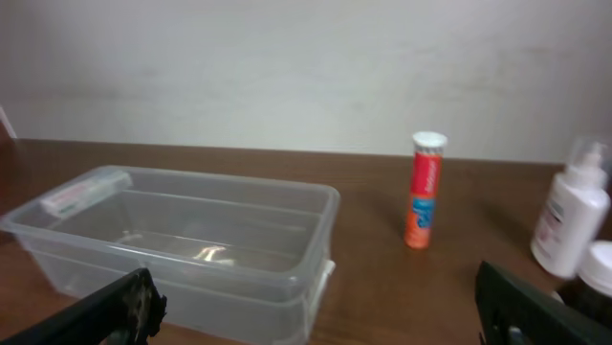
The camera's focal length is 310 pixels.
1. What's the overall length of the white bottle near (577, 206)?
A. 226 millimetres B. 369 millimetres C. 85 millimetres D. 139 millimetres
D
